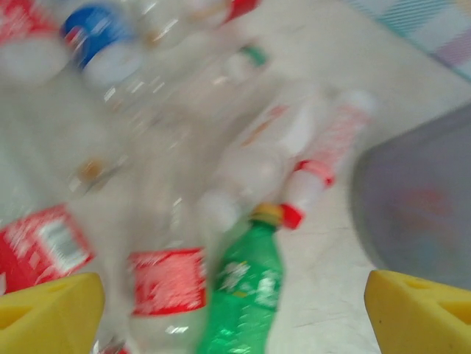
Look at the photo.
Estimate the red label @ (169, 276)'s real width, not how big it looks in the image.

5.3 centimeters.

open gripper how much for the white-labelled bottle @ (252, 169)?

6.0 centimeters.

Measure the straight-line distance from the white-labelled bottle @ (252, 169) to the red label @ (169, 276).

11.7 centimeters.

